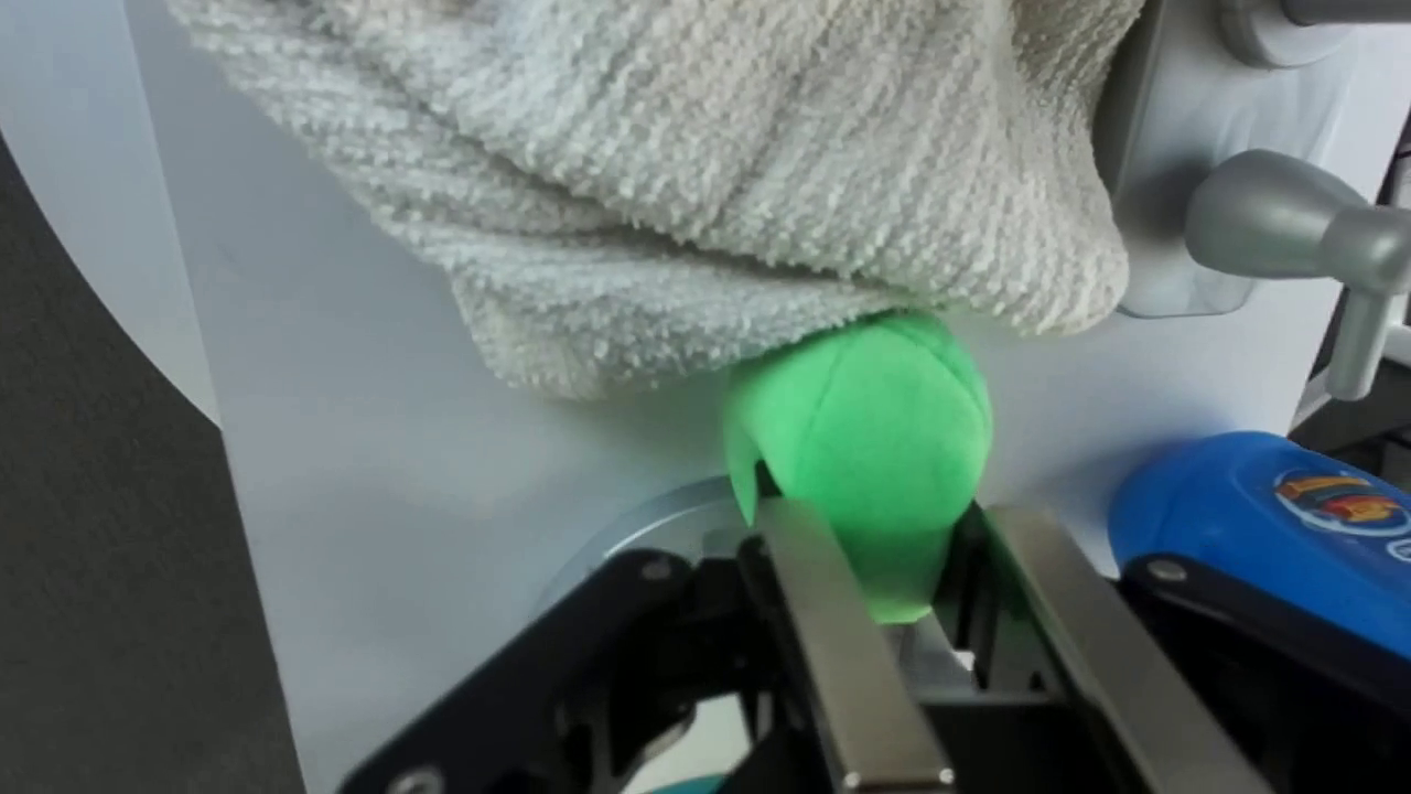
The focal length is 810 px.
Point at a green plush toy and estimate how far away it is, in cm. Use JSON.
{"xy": [860, 406], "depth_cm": 14.2}
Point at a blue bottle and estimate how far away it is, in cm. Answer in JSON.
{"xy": [1241, 503], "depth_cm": 21.2}
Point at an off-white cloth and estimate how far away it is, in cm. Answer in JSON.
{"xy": [692, 178], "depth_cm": 13.3}
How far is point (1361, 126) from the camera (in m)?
0.215
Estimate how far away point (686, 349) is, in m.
0.148
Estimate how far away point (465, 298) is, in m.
0.162
